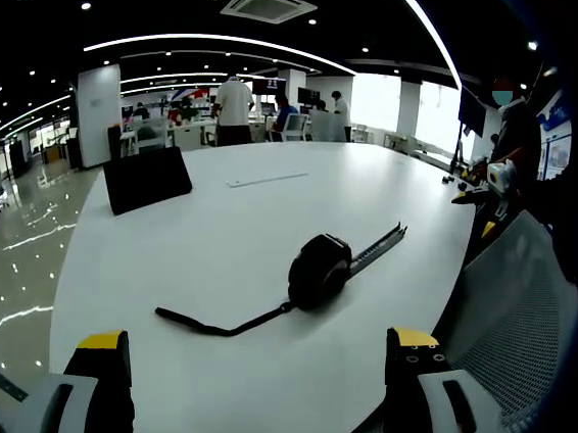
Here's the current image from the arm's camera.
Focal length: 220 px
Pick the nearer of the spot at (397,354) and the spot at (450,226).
spot at (397,354)
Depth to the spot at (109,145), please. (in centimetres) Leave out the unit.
344.4
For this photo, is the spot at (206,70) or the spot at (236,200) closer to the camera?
spot at (236,200)
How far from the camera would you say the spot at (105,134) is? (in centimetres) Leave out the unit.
328.2
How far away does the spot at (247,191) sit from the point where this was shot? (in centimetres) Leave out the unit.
56.5
